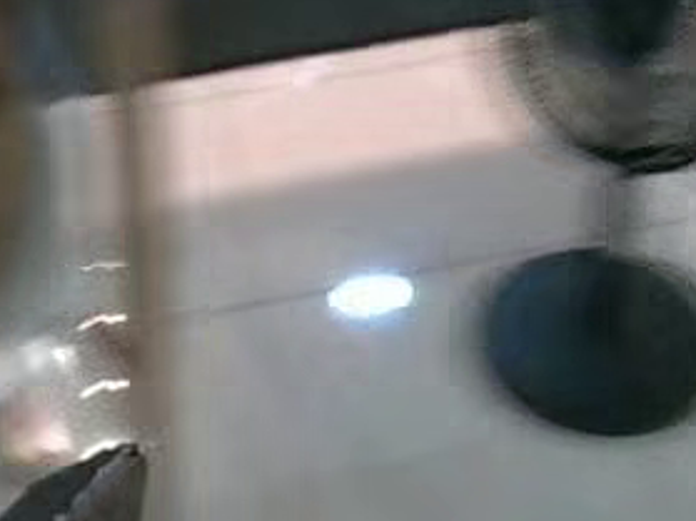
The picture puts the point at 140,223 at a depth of 34.2 inches.
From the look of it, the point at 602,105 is 38.8 inches from the camera.
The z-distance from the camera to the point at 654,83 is 38.5 inches.
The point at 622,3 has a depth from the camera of 37.9 inches.
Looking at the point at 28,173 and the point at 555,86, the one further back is the point at 555,86.
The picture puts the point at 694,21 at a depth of 37.9 inches.
